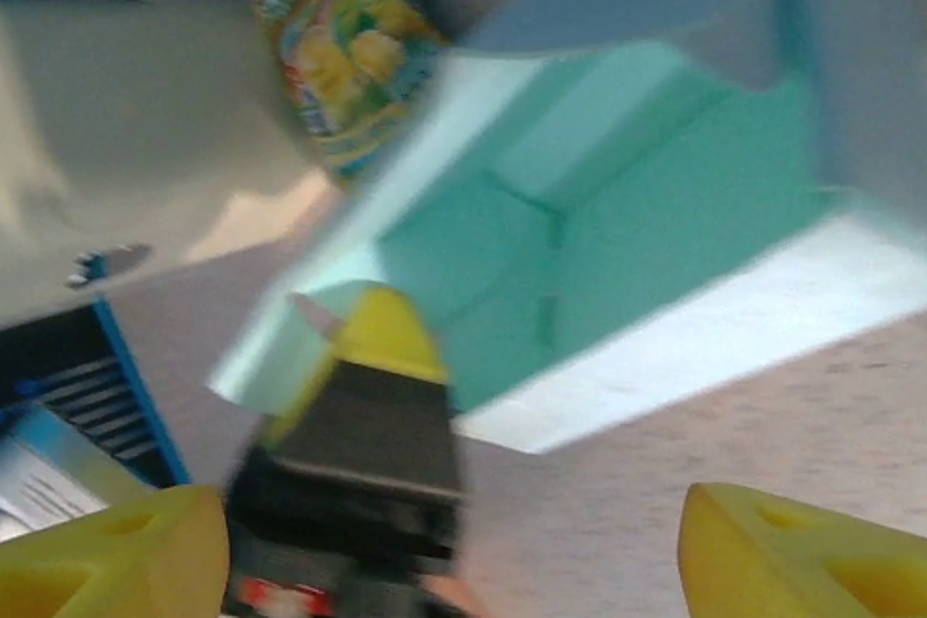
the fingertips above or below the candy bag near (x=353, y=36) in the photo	below
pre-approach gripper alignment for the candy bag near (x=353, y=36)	39 mm to the left, 17 mm up
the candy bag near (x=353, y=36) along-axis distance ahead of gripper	244 mm
